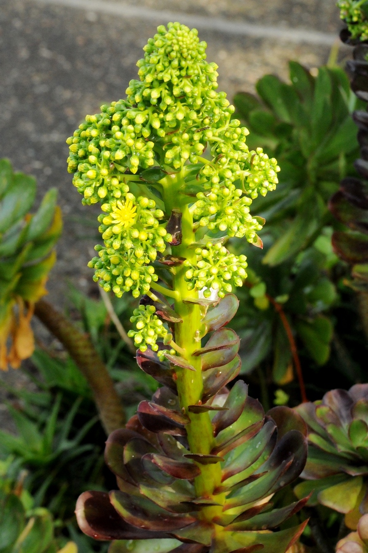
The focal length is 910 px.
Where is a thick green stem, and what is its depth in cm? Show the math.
Pixel: (191, 377)
Opposite edges: (176, 195), (208, 517)
Size in the image = √((208 - 176)² + (517 - 195)²) = 324 px
True size ≈ 24.9 cm
Distance = focal length × true size / size in the image = 910 × 24.9 / 324 = 69.9 cm
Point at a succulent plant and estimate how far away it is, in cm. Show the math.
Pixel: (300, 151)
Opposite edges: (291, 259), (305, 68)
Size in the image = √((305 - 291)² + (259 - 68)²) = 192 px
True size ≈ 24.0 cm
Distance = focal length × true size / size in the image = 910 × 24.0 / 192 = 113.8 cm
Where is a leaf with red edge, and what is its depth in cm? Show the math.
Pixel: (105, 519)
Opposite edges: (76, 504), (164, 536)
Size in the image = √((164 - 76)² + (536 - 504)²) = 94 px
True size ≈ 7.8 cm
Distance = focal length × true size / size in the image = 910 × 7.8 / 94 = 75.5 cm
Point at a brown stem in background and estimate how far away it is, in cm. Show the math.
Pixel: (84, 364)
Opposite edges: (43, 299), (122, 425)
Size in the image = √((122 - 43)² + (425 - 299)²) = 149 px
True size ≈ 18.0 cm
Distance = focal length × true size / size in the image = 910 × 18.0 / 149 = 109.9 cm
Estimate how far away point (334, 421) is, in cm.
81.5
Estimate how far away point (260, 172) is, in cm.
64.5
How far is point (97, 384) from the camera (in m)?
1.114
